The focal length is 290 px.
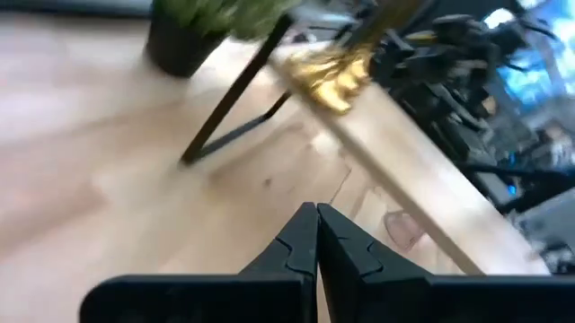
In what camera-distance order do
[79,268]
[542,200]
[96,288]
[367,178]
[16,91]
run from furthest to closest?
[542,200] > [367,178] > [16,91] > [79,268] > [96,288]

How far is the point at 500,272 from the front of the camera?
0.254 meters

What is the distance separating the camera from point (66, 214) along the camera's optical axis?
0.200 meters

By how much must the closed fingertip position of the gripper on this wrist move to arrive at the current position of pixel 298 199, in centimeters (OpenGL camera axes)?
(0.1, -2.7, -27.0)

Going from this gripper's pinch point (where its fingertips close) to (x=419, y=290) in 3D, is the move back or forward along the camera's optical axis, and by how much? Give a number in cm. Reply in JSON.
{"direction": "back", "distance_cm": 7.2}

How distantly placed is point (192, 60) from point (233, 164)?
13.2 cm

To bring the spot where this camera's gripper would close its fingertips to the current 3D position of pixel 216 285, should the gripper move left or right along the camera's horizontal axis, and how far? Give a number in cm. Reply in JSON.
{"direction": "left", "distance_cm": 1.9}

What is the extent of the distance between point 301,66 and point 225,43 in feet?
1.131

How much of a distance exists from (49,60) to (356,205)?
1.364 feet

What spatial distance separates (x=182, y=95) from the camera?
356 mm

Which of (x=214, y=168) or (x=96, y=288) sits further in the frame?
(x=214, y=168)

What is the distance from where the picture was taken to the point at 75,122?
0.801 ft

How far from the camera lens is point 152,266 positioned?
216 millimetres

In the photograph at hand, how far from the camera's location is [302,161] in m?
0.440

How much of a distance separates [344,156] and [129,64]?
371mm

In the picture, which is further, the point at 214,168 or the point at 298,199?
the point at 298,199

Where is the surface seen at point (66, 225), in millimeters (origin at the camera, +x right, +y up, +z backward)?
(-152, -42, -196)

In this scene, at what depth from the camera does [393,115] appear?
0.348 meters

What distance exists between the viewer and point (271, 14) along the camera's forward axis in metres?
0.289

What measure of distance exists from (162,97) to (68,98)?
0.302ft

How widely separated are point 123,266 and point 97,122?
0.135m

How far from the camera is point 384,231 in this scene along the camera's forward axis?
47.4 cm

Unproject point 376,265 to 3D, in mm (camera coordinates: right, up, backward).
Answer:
(19, -22, -62)

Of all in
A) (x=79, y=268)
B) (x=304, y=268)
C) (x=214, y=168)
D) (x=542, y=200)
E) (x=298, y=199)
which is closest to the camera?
(x=304, y=268)

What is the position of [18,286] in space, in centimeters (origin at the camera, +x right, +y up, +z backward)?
(-15.4, -6.9, -16.4)

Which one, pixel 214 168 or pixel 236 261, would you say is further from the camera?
pixel 214 168

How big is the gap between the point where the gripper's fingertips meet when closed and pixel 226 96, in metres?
0.169
